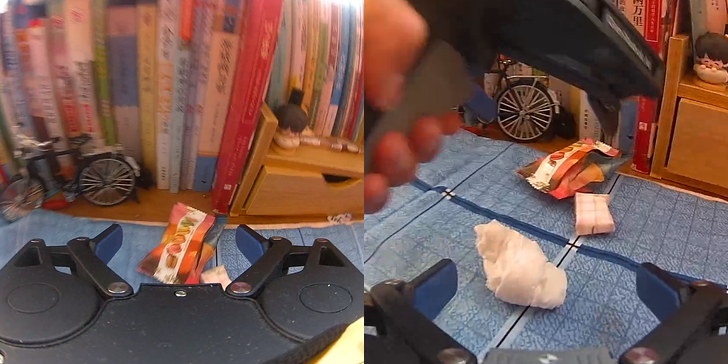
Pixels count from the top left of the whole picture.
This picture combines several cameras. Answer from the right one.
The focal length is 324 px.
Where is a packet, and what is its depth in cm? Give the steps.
Pixel: (593, 213)
Opposite edges: (574, 214), (611, 213)
Apparent size = √((611 - 574)² + (214 - 213)²) = 37 px
Real size ≈ 2.6 cm
Depth = focal length · real size / apparent size = 324 · 2.6 / 37 = 22.8 cm
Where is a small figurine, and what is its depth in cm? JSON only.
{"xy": [712, 57], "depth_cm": 23.1}
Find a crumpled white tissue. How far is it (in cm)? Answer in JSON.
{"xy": [520, 265], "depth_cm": 16.6}
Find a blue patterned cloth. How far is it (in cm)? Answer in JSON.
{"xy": [682, 239], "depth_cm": 21.6}
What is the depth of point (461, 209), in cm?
24.0
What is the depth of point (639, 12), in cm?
26.3
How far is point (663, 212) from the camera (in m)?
0.242
